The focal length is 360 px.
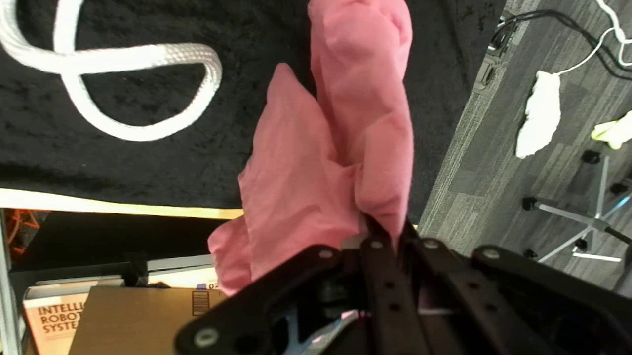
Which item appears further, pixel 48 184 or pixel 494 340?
pixel 48 184

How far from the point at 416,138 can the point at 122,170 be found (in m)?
0.33

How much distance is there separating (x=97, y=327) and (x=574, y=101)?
6.510 feet

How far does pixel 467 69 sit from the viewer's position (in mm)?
420

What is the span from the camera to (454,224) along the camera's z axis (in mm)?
1813

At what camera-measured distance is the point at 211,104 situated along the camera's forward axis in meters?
0.36

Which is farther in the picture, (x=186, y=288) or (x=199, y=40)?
(x=186, y=288)

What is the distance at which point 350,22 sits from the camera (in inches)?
6.85

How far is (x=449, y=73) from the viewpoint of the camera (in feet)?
1.37

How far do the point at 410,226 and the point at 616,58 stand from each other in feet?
6.72

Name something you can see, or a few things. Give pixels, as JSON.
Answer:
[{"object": "pink cloth", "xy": [301, 178]}]

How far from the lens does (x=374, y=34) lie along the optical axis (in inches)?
6.75

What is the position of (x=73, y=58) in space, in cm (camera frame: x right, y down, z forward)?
(-18.6, -9.2, 27.6)

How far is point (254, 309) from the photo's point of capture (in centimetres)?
9.3

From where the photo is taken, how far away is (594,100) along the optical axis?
1.70 metres

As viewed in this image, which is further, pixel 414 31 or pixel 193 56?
pixel 414 31

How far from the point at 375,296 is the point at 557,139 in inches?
79.63

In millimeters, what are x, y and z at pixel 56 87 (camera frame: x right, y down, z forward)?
(-227, -81, 315)
